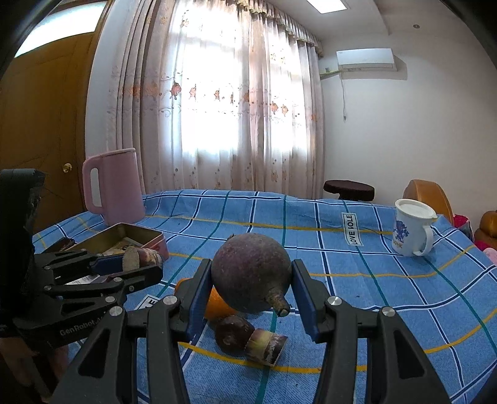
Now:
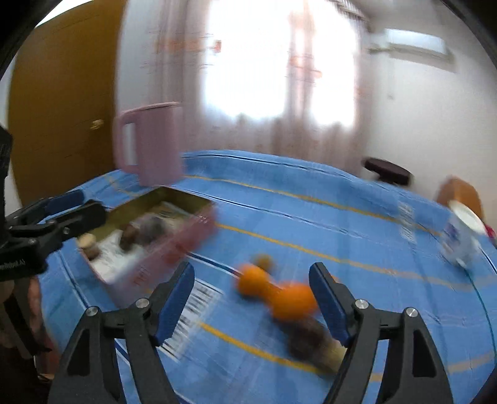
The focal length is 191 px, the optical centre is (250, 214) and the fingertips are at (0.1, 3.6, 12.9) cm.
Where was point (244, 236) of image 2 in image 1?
[191, 260]
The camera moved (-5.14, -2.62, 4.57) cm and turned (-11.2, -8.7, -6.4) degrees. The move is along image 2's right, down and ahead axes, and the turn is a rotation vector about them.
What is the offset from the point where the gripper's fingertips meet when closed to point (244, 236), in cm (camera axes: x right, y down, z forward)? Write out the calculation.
In image 1: (191, 260)
Lens distortion: too large to triangulate
Estimated depth ≈ 28.6 cm
Right of the camera = (x - centre x) · depth / focal length = (244 - 250) · 28.6 / 191 = -0.9 cm
Down from the camera = (y - centre y) · depth / focal length = (236 - 214) · 28.6 / 191 = 3.3 cm
From the fingertips = (right, down, depth) - fingertips = (-0.9, 3.3, 28.6) - (0.1, 3.6, 12.9) = (-1.0, -0.3, 15.7) cm
Is that point where the fingertips would close? no
